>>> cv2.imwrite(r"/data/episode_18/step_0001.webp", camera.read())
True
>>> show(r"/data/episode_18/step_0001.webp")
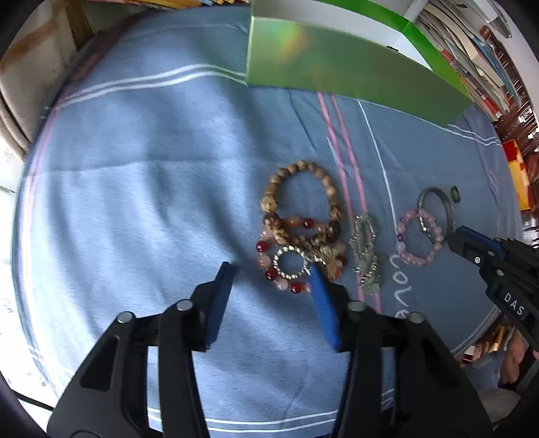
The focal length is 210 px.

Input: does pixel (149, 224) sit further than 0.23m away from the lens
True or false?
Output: False.
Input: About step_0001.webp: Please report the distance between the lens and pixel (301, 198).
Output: About 0.15m.
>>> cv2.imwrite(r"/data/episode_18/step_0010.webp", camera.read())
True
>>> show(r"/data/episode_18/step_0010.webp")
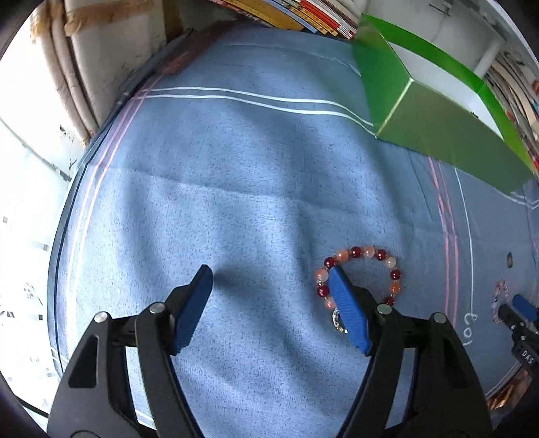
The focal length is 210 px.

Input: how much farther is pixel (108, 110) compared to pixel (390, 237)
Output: About 0.03m.
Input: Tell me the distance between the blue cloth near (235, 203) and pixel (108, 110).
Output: About 0.20m.
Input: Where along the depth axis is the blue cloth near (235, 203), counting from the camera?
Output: About 0.14m.
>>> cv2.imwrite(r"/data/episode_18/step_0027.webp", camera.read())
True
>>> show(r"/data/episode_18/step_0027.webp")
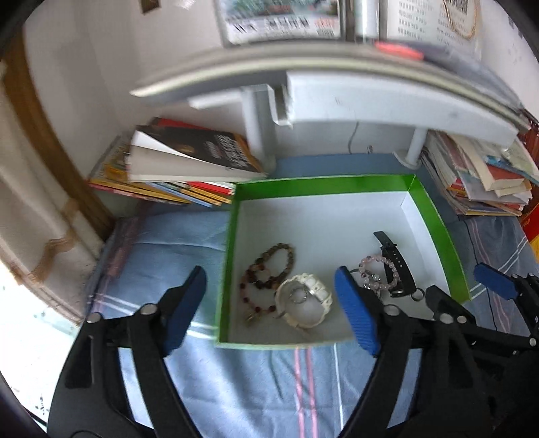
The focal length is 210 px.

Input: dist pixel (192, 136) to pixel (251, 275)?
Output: About 0.26m.
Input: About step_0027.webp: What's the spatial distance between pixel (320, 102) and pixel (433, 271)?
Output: About 0.27m.
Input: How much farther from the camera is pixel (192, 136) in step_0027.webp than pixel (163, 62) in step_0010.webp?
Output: 0.14m.
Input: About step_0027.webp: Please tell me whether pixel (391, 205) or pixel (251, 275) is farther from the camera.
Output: Pixel (391, 205).
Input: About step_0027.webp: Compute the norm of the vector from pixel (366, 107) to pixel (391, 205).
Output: About 0.26m.
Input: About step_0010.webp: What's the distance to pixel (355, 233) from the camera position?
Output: About 0.13m.
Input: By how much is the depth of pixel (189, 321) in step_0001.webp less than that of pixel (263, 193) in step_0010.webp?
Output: 0.08m.
